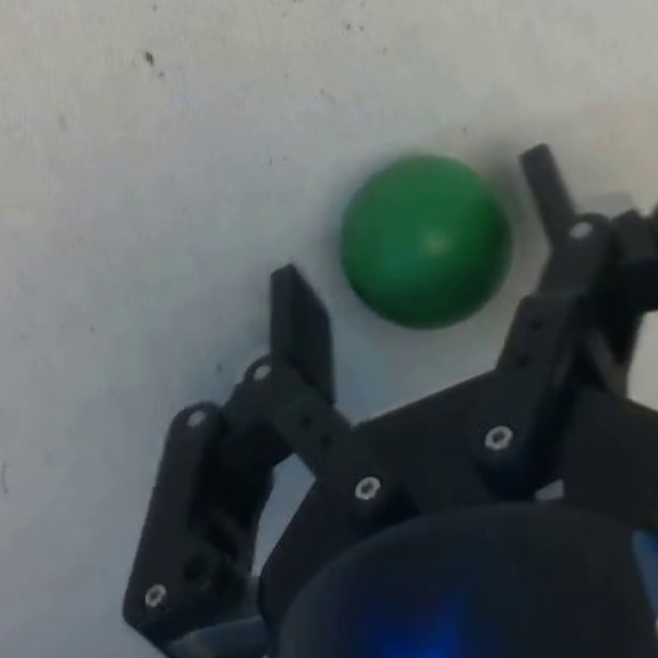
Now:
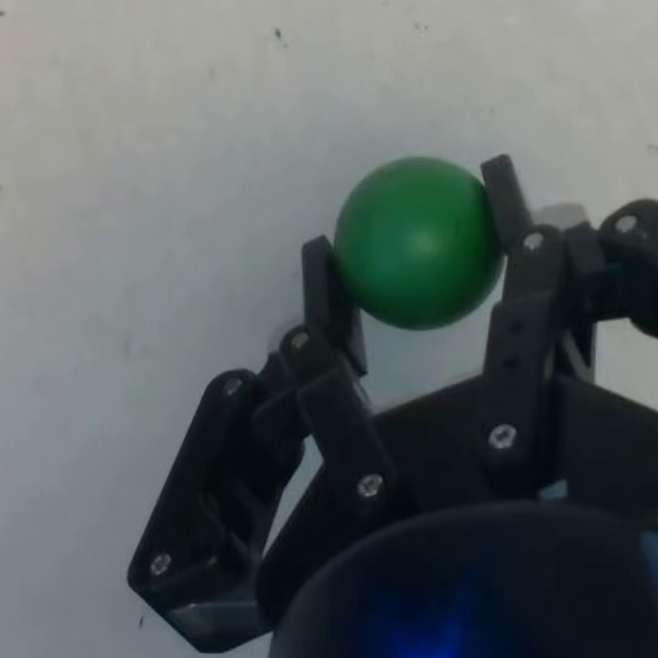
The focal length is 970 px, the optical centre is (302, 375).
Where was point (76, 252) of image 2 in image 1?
out of view
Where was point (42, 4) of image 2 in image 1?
out of view
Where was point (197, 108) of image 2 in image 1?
[47, 172]
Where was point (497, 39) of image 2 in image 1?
[461, 32]
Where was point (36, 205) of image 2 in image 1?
out of view
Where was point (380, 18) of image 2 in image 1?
[292, 20]
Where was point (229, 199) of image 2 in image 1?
[113, 286]
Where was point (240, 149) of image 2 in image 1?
[119, 220]
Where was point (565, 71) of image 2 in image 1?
[560, 66]
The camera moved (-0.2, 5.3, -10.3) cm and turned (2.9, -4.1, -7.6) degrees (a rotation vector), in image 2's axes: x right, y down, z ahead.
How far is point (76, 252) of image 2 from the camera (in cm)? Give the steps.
In image 1: out of view, so can't triangulate
Estimated depth: about 40.2 cm
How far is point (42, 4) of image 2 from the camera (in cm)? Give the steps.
In image 1: out of view, so can't triangulate
Estimated depth: about 34.7 cm
